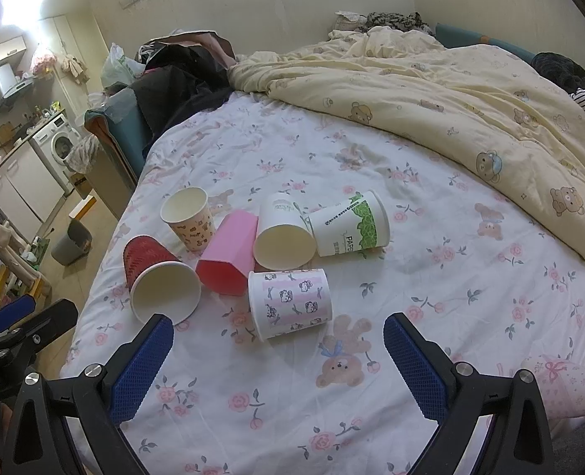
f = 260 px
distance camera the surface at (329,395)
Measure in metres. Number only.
0.195

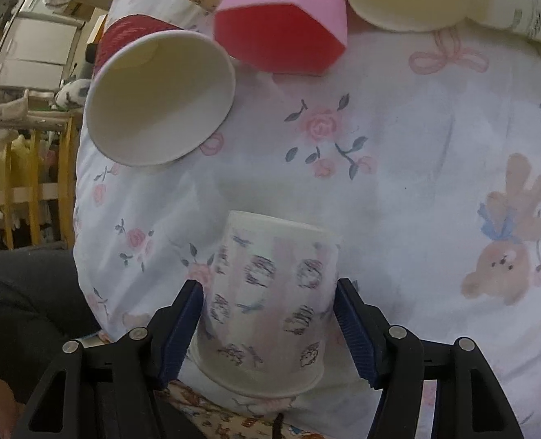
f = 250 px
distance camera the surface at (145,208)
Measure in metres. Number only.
0.176

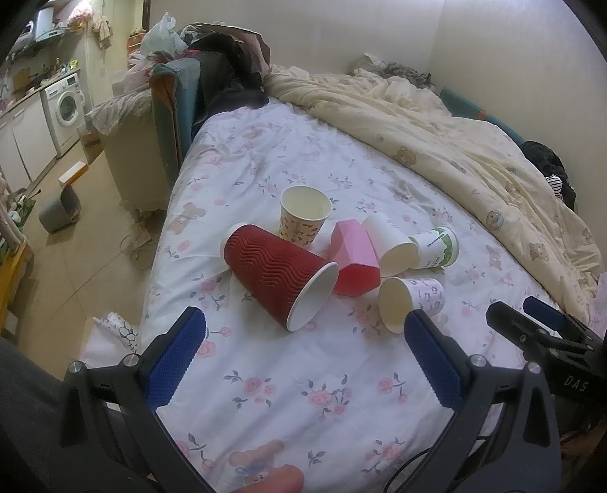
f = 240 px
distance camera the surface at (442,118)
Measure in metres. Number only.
0.795

